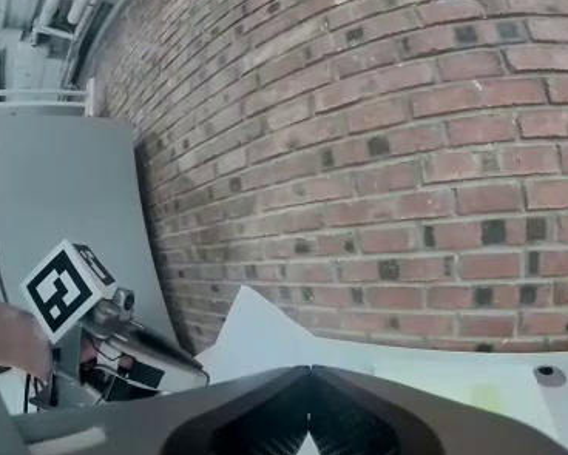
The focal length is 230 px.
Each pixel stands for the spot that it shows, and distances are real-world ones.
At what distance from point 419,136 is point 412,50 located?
0.540ft

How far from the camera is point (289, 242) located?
0.532 meters

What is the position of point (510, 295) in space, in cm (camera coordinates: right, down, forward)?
(39.0, 10.8, 28.3)

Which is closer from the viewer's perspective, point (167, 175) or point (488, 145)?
point (488, 145)

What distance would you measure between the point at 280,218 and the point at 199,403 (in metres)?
0.481

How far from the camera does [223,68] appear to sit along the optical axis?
1.903 ft

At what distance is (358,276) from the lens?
0.446 meters

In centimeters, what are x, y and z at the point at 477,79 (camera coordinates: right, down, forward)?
(30.6, -25.9, 28.0)

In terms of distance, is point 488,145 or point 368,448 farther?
point 488,145

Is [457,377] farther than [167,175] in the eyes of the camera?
No

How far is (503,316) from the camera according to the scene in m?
0.289

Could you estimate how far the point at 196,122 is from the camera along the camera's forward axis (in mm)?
660

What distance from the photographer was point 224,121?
23.50 inches

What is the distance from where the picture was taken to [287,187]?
514mm

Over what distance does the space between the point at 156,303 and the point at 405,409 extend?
0.917 m

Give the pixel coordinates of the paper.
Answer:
(261, 335)

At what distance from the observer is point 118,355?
0.550 ft

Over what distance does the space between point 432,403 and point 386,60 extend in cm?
49.5
